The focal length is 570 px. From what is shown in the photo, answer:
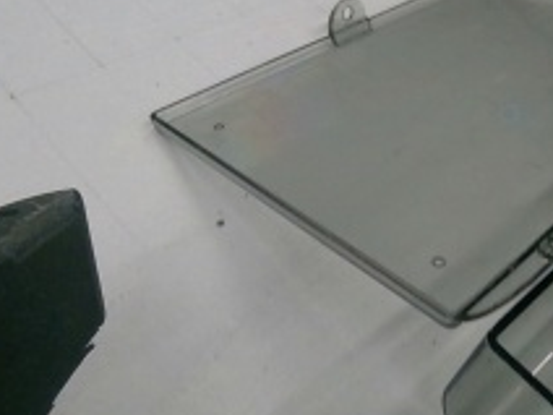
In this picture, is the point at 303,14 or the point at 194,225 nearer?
the point at 194,225

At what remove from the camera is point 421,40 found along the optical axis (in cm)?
23.6

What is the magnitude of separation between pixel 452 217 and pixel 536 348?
0.049 m

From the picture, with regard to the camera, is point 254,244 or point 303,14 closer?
point 254,244

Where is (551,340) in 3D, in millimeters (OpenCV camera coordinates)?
(80, 39, 154)

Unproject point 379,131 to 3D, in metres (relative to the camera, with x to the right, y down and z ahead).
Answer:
(0.037, -0.027, 0.201)

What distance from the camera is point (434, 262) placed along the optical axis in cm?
16.8

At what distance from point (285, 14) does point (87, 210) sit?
4.71 inches

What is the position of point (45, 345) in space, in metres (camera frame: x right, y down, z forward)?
(-0.028, 0.017, 0.073)

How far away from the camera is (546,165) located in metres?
0.198

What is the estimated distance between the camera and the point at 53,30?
0.718ft

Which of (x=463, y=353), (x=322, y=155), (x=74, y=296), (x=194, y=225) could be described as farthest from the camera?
(x=322, y=155)

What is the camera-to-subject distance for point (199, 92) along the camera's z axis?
20.4 centimetres

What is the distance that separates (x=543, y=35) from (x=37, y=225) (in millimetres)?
243

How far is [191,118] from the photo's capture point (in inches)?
7.78

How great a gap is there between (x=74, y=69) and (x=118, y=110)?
2.5 cm

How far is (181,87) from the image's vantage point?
20.7cm

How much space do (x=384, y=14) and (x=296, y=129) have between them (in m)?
0.083

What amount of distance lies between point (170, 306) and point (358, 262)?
5.5 centimetres

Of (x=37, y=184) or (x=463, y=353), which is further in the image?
(x=37, y=184)

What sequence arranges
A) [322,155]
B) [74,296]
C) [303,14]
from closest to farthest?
[74,296] → [322,155] → [303,14]

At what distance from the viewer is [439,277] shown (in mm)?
165

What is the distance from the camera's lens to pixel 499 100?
217mm
